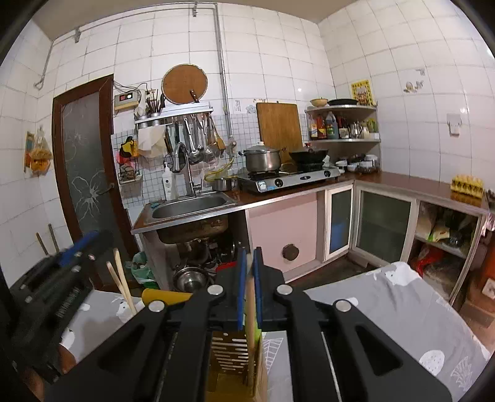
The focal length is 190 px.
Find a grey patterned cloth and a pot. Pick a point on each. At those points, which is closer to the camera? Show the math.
Grey patterned cloth: at (392, 295), depth ≈ 26.3 cm
Pot: at (262, 158), depth ≈ 120.3 cm
Compare the depths: 26.3 < 120.3
Answer: grey patterned cloth
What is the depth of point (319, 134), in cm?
169.8
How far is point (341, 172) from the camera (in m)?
1.54
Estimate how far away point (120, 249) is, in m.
1.34
